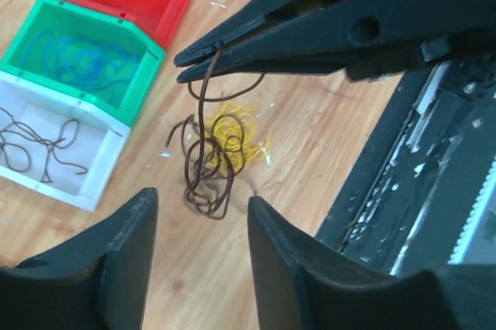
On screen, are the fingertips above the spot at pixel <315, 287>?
Yes.
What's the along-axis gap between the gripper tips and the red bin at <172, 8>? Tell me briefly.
Estimated 40.7 centimetres.
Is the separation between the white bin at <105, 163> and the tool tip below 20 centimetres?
No
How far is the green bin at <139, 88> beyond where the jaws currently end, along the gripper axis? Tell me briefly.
Around 29.8 centimetres to go.
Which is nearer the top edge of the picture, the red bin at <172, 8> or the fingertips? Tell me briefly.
The red bin at <172, 8> is nearer the top of the picture than the fingertips.
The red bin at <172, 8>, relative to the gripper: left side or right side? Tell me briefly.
Left, I think.
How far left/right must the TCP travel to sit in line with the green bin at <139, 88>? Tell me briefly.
From here, 9.1 centimetres to the left.
